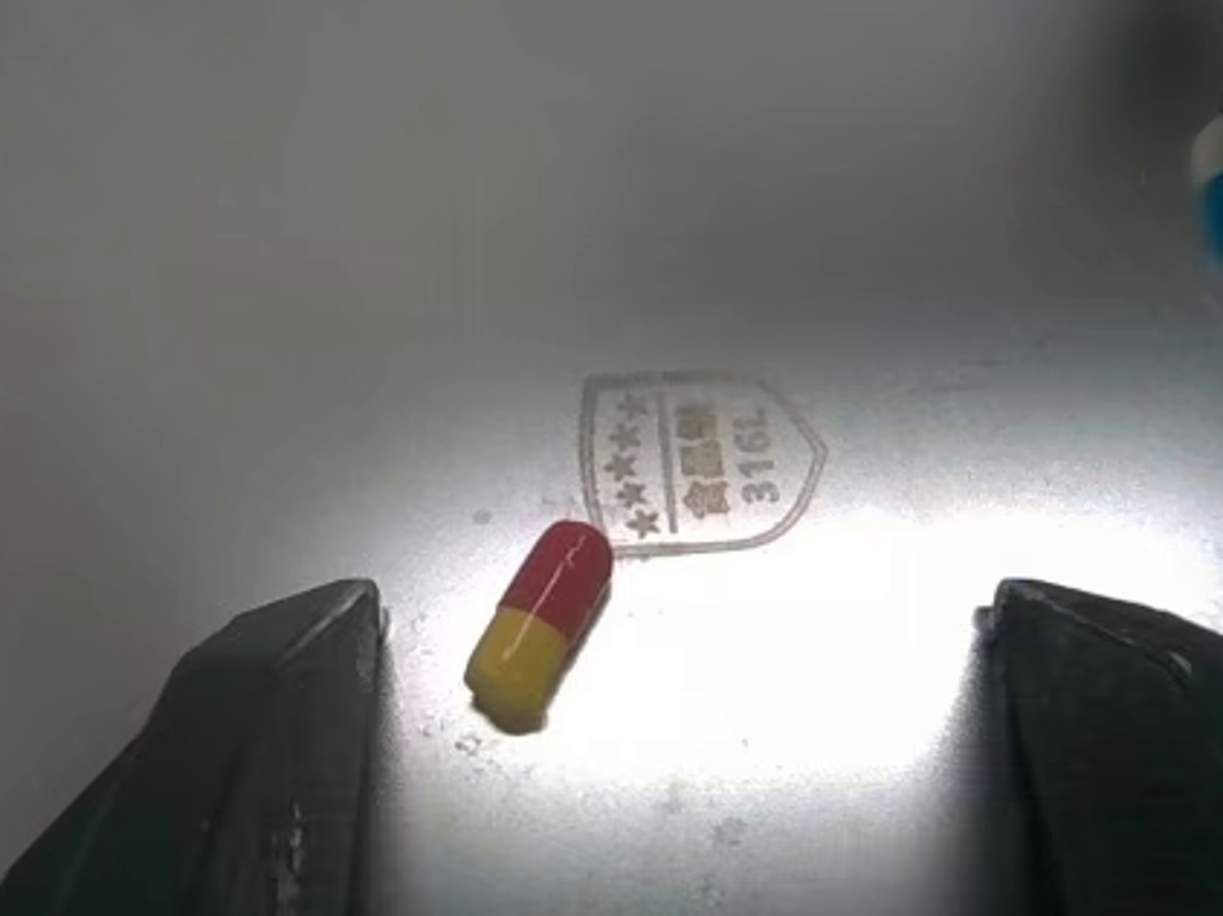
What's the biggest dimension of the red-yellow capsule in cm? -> 2.0 cm.
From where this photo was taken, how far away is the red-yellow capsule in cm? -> 10.2 cm.
